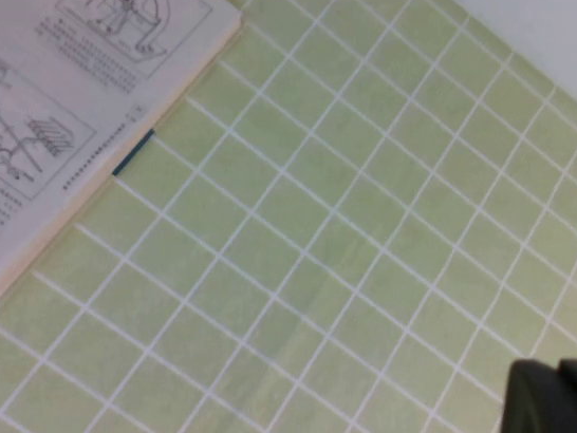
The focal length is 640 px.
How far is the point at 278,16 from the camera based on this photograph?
1.605ft

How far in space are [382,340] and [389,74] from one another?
20.7 cm

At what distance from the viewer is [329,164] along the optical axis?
1.555 ft

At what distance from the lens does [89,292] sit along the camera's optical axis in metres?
0.406

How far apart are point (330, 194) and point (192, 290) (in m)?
0.123

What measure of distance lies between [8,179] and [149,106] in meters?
0.098

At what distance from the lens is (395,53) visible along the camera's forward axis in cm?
51.2

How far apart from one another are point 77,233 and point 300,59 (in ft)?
0.679

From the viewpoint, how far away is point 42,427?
0.381 metres

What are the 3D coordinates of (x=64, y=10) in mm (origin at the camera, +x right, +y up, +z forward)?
(-145, 134, 427)

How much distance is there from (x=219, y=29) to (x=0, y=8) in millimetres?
139

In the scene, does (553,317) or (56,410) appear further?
(553,317)

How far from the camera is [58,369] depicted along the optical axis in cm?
39.1

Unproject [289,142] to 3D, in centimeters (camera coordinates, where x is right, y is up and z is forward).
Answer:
(0.0, 5.4, 46.9)

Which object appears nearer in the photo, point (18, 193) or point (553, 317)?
point (18, 193)

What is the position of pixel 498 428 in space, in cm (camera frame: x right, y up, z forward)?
(15.2, -15.4, 46.3)

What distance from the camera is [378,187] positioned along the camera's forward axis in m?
0.481

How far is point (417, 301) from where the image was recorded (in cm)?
46.8

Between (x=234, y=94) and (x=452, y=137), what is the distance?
0.580 ft

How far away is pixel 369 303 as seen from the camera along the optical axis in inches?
18.01

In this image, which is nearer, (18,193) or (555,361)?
(18,193)
